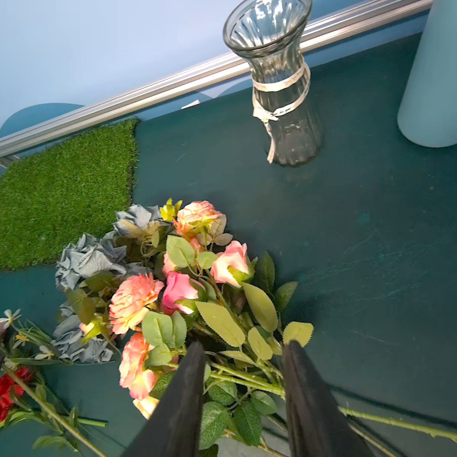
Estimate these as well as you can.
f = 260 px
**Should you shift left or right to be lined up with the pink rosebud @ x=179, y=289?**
Left

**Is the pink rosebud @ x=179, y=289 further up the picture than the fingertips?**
Yes

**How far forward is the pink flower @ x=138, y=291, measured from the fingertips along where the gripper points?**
7.4 in

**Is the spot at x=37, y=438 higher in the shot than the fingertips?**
No

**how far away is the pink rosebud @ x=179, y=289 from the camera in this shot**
13.4 in

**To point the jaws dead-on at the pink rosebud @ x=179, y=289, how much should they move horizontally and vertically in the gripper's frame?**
Left 3.3 in; down 5.7 in

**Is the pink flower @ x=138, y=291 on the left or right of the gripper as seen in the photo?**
Left

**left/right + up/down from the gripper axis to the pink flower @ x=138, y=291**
Left 5.2 in; down 5.3 in

